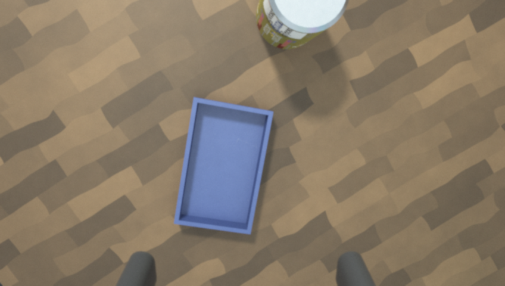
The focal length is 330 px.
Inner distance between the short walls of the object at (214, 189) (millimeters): 140
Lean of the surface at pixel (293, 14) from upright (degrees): 90
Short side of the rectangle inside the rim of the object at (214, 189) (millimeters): 82
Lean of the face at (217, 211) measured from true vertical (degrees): 90
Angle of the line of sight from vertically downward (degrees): 9
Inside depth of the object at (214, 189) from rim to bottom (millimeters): 21
